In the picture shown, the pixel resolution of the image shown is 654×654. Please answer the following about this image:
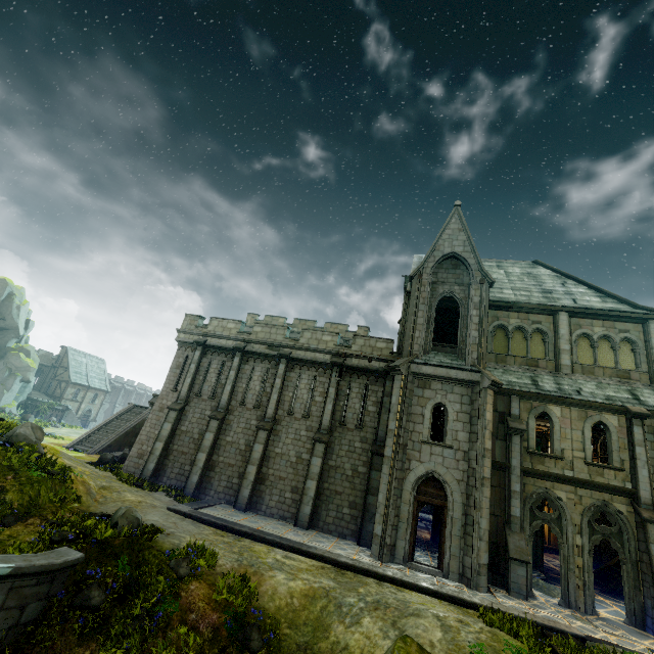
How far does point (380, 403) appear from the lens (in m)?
18.5

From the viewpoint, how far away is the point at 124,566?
927 centimetres

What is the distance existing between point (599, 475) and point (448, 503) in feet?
22.3

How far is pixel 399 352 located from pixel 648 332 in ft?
42.5

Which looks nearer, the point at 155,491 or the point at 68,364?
the point at 155,491

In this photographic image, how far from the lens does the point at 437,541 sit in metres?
19.8

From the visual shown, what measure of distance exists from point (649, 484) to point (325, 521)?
47.0 feet

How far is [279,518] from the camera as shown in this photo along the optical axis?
56.3 ft

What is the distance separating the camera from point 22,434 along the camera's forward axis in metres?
12.2

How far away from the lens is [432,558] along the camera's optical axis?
1620cm

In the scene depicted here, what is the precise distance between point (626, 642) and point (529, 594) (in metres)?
3.07

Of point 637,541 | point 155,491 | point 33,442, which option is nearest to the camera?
point 33,442

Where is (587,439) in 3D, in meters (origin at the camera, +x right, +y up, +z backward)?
(11.91, -5.17, -14.98)

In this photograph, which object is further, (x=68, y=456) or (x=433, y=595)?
(x=68, y=456)

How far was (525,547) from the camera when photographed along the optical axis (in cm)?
1350

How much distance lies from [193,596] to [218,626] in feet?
3.48

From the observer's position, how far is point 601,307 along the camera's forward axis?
18438mm

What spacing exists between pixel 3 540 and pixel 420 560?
15.5 m

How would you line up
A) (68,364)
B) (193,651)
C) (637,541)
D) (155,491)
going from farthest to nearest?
(68,364) → (155,491) → (637,541) → (193,651)

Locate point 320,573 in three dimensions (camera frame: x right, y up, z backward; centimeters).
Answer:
(-23, -864, -1145)

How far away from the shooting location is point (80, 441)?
3008 cm

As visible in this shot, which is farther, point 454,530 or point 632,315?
point 632,315

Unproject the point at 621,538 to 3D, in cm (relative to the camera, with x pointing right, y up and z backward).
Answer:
(1223, -875, -1356)
